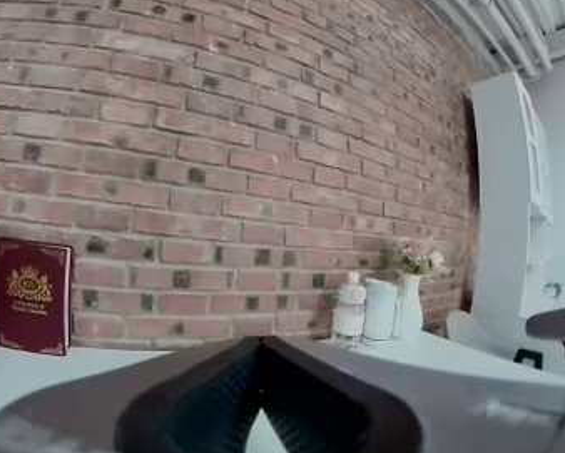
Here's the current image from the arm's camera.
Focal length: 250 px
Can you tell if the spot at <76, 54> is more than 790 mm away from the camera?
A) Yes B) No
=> B)
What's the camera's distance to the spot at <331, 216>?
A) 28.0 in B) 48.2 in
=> A)
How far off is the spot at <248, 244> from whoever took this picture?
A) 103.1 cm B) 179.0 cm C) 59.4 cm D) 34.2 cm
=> C)
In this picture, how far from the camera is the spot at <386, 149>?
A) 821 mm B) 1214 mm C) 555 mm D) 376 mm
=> A)
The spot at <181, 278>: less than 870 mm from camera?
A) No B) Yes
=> B)
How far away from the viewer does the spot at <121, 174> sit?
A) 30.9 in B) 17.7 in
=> B)
